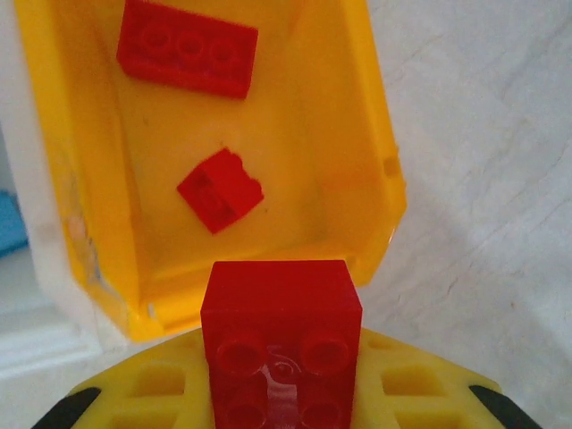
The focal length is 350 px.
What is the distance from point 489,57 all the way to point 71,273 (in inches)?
10.60

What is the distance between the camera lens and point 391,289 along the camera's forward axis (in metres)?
0.219

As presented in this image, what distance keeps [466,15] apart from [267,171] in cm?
17.0

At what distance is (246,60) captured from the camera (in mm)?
177

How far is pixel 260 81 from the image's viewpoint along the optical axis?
0.656ft

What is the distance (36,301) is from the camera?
6.95 inches

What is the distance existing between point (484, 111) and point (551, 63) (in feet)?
0.211

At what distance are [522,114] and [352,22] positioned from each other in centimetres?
17.2

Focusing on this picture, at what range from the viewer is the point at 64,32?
0.394 ft

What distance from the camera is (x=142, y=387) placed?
0.063 meters

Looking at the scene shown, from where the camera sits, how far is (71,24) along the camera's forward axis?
12.7 cm

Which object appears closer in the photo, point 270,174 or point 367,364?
point 367,364

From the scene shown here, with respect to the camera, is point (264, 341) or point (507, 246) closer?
point (264, 341)

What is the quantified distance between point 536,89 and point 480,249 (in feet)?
0.386

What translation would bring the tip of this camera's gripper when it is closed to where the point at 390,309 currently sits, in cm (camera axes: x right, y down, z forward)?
(6.7, 2.4, 12.6)

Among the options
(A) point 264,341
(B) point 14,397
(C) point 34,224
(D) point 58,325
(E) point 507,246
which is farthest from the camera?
(E) point 507,246

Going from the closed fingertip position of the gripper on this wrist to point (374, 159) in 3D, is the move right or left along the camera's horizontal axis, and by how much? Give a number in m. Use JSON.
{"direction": "right", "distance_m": 0.035}

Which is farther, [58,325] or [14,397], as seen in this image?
[14,397]

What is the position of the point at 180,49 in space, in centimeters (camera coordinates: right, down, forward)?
(-5.0, -8.2, 17.1)

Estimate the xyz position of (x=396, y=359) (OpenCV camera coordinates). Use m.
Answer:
(0.023, 0.029, 0.071)

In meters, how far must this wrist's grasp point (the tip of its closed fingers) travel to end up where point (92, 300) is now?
0.074

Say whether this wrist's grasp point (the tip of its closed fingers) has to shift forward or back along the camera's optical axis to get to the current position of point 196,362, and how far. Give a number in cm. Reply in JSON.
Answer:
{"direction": "back", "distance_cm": 2.2}

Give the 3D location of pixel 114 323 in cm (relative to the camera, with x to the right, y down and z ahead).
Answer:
(-6.7, 4.3, 14.1)

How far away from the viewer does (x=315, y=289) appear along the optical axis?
0.235ft

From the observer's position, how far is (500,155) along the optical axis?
233 millimetres

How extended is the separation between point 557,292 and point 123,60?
306mm

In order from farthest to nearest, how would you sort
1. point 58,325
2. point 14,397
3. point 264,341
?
point 14,397 → point 58,325 → point 264,341
